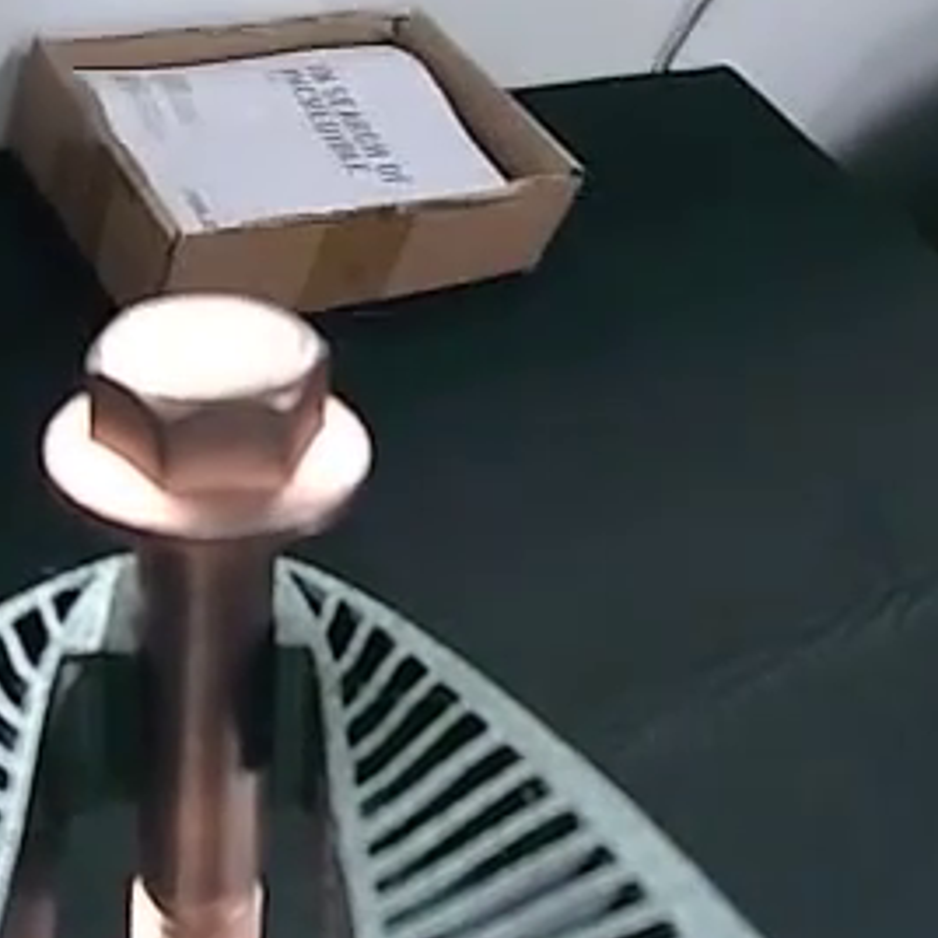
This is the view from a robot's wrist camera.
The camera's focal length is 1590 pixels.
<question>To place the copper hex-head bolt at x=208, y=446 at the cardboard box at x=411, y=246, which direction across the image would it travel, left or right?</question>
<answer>right</answer>
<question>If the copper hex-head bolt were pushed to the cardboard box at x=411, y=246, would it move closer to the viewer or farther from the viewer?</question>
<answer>farther</answer>
